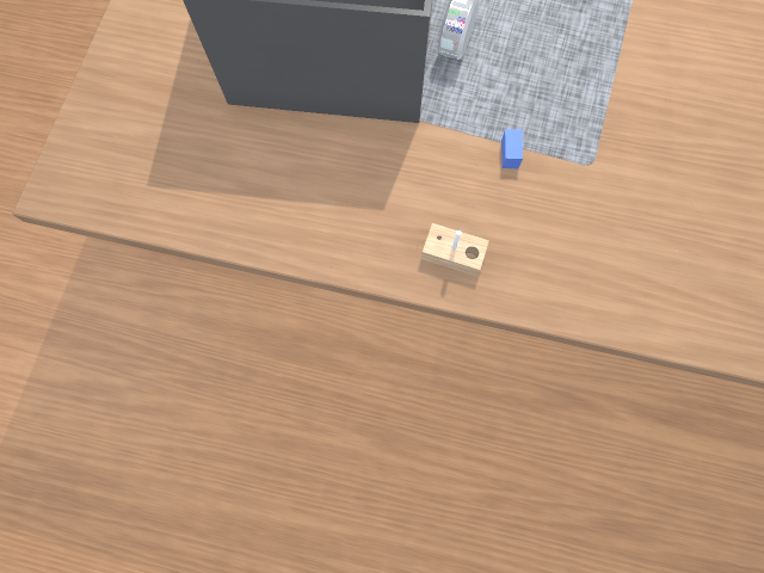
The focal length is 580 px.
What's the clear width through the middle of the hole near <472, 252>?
0.018 meters.

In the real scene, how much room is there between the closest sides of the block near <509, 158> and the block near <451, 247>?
0.120 meters.

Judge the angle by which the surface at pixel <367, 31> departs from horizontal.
90 deg.

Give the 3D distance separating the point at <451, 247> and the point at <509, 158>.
0.151 meters.

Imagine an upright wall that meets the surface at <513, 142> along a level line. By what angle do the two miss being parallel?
90 deg.

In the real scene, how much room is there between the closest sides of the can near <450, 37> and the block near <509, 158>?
0.129 meters.

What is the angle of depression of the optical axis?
73 deg.

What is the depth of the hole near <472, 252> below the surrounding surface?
0.024 meters.

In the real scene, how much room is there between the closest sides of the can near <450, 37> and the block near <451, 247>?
0.254 meters.

